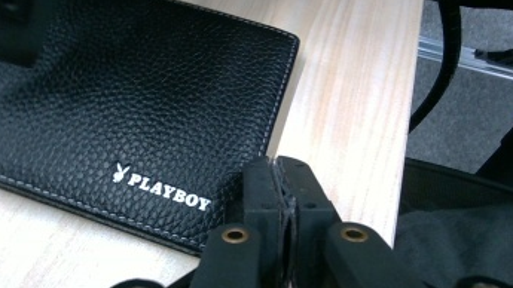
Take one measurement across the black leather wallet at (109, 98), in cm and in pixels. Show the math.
Actual size ≈ 10.5 cm
Edges: (13, 65), (264, 151)
Size in the image = √((264 − 13)² + (151 − 65)²) = 265 px
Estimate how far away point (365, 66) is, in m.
0.154
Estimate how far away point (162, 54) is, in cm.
13.4
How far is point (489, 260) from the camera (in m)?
0.206
